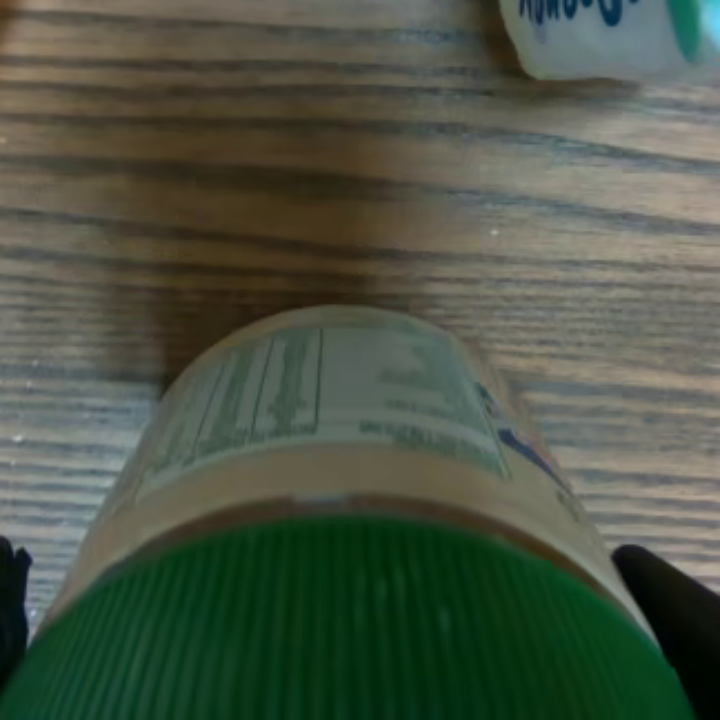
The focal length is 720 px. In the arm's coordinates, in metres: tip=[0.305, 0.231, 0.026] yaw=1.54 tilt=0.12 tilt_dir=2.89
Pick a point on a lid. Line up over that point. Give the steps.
Lid: pixel (350, 616)
Going straight down, the gripper lands at: (327, 455)
Error right in the picture ≈ 0.000 m
Error up in the picture ≈ 0.022 m, after correcting for the viewing angle (in raw pixels, the point is below the landing spot)
Picture right, in the arm's axes = (cos(yaw), sin(yaw)) = (cos(1.54), sin(1.54)) = (0.031, 1.000)
Picture up, in the arm's axes = (-sin(yaw), cos(yaw)) = (-1.000, 0.031)
Move = error right × picture right + error up × picture up = 0.000 × (0.031, 1.000) + 0.022 × (-1.000, 0.031) = (-0.022, 0.001) m
New position = tip + move = (0.305, 0.231) + (-0.022, 0.001) = (0.283, 0.232) m
Length of the move = √((-0.022)² + 0.001²) = 0.022 m
Lined up to begin with (within 0.02 m)? 0.022 ≥ 0.02, so no
